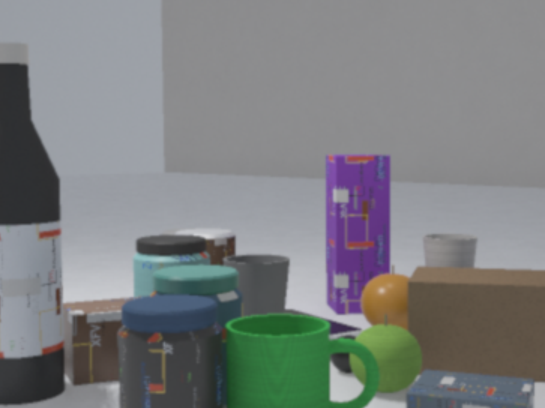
Input: is the box at (511, 323) more distant from the lens than the spot at pixel (361, 183)
Output: nope
Input: How far would I have to move to get from the box at (511, 323) to the bottle at (15, 248) in a straight line?
Output: 435 mm or so.
Input: Give me the depth of the bottle at (15, 248).
Output: About 701 mm.
Input: Please compute the straight-line distance between the spot at pixel (361, 183) and the spot at pixel (266, 225).
Output: Approximately 1144 mm.
Input: Camera-wise, the spot at pixel (266, 225) or the spot at pixel (422, 405), which is closer?
Output: It looks like the spot at pixel (422, 405) is nearer.
Input: Can you tell if the jar at (170, 374) is closer to the camera than the spot at pixel (9, 48)?
Output: yep
Input: Given the mug at (287, 380) and the spot at pixel (36, 386), return the one closer to the camera.
Output: That would be the mug at (287, 380).
